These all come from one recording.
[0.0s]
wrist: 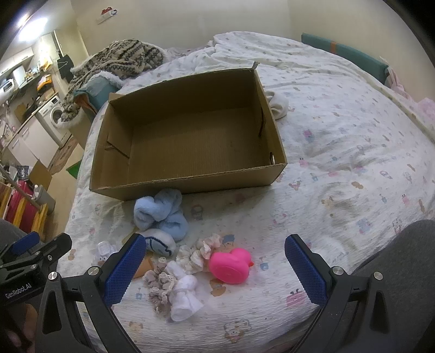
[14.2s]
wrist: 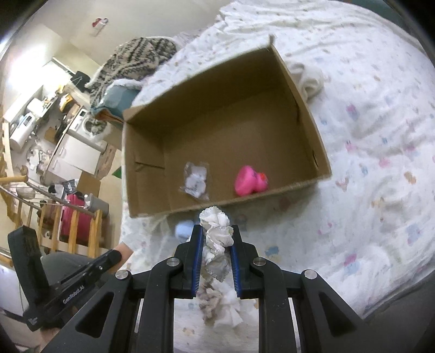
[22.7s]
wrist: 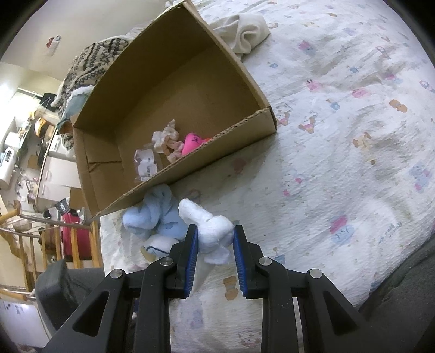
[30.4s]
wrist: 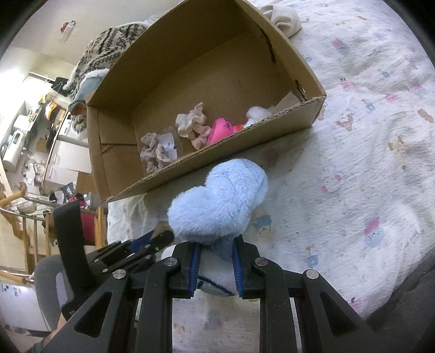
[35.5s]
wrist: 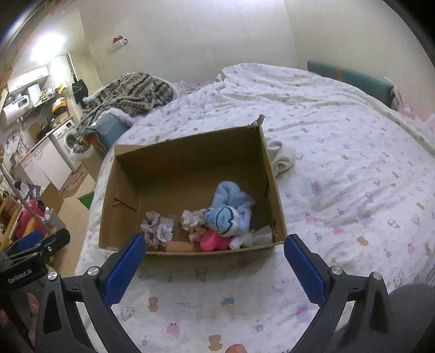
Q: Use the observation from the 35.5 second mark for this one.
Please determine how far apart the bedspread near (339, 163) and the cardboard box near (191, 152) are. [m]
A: Roughly 0.353 m in a straight line.
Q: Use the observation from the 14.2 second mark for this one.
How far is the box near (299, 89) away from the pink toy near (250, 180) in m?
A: That's roughly 0.135 m.
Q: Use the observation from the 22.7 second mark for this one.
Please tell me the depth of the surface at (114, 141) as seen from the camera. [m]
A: I'd estimate 0.297 m.
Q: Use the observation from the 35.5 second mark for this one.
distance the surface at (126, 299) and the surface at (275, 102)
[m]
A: Close to 0.930 m.
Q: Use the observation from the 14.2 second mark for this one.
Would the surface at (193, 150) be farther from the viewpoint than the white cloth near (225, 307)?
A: yes
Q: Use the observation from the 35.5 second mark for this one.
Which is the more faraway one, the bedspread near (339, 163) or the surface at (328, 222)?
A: It would be the bedspread near (339, 163).
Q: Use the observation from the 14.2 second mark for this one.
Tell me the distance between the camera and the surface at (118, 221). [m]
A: It's about 1.350 m away.
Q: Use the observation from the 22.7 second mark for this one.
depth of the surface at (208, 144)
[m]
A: Close to 0.117 m.
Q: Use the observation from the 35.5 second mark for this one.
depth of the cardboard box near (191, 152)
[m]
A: 0.305 m.
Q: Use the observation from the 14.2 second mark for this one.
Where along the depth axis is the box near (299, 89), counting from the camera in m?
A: Estimated at 0.141 m.
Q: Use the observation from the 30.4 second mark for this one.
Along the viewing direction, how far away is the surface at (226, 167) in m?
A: Its depth is about 0.107 m.
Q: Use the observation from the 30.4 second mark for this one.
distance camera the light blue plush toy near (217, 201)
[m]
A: I'd estimate 0.091 m.
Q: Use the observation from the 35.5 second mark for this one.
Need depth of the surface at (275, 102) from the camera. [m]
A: About 0.723 m from the camera.
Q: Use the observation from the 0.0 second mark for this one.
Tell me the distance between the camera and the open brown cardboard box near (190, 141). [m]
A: Looks like 0.317 m.
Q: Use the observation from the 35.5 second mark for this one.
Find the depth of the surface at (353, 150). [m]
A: 0.349 m or so.
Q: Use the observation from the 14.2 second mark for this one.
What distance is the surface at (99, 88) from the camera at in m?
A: Its depth is about 0.830 m.
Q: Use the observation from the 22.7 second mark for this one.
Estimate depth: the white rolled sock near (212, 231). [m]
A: I'd estimate 0.114 m.
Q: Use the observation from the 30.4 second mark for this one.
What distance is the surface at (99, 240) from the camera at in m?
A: I'd say 1.188 m.
